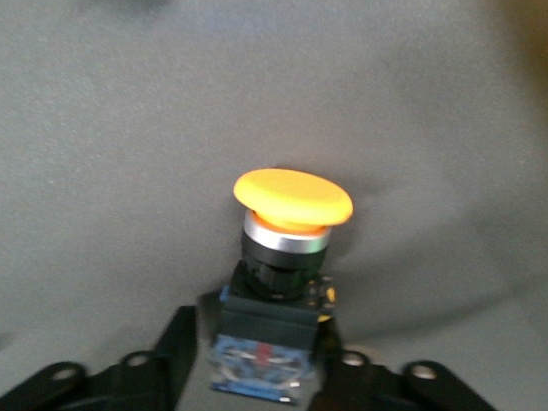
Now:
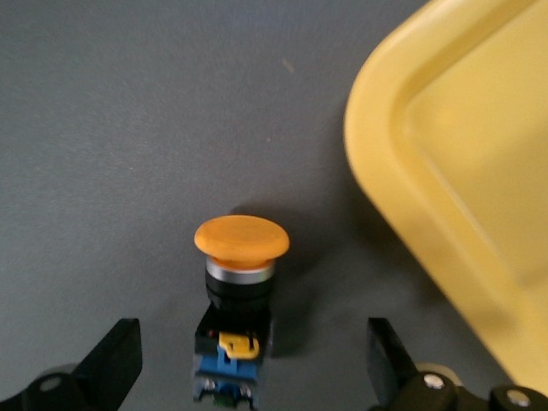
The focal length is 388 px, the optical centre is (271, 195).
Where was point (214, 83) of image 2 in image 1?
out of view
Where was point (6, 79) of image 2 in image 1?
out of view
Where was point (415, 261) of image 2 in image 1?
out of view
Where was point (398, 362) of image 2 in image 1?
on the gripper
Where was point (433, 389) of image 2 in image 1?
on the gripper
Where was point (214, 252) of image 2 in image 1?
moved
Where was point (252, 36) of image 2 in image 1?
out of view
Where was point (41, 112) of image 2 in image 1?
out of view
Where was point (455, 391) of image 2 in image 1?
on the gripper
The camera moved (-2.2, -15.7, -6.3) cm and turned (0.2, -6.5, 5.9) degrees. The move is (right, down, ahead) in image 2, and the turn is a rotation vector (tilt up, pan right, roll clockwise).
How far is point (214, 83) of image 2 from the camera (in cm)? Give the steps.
Same point in image 1: out of view, so can't triangulate
Depth by eye ≈ 16.5 cm
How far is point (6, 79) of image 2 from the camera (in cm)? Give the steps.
Same point in image 1: out of view, so can't triangulate
Depth by eye ≈ 17.6 cm
